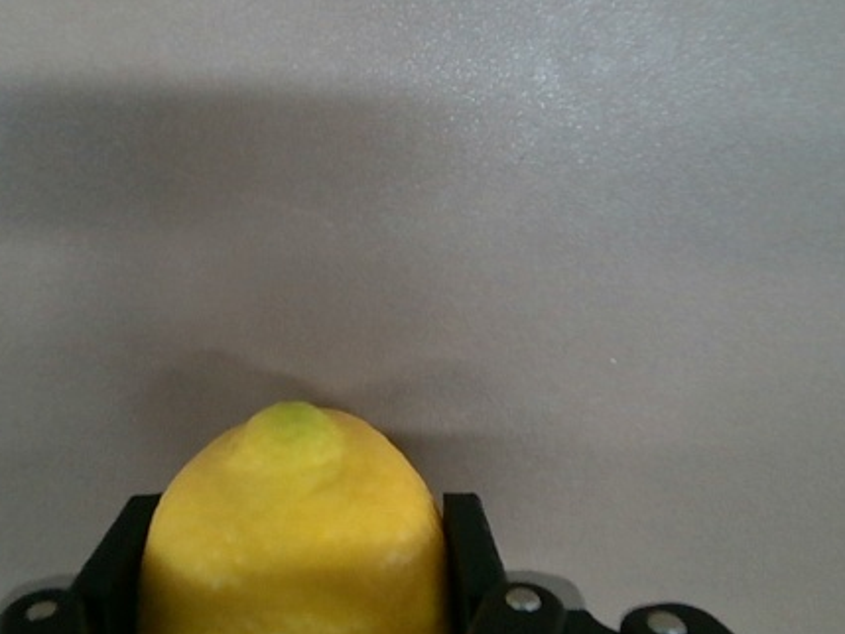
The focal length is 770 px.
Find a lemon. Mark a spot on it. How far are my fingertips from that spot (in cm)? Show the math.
Where the fingertips would meet: at (303, 528), depth ≈ 16.4 cm
Lemon: at (294, 558), depth ≈ 13.1 cm
Forward = object depth − fingertip depth = 13.1 − 16.4 = -3.3 cm
Right of the fingertips ≈ 0.1 cm
Down from the fingertips ≈ -0.7 cm
Distance = √(forward² + right² + down²) = √((-3.3)² + 0.1² + (-0.7)²) = 3.4 cm
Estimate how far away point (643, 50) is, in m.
0.16
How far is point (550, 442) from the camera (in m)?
0.18
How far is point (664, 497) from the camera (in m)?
0.18
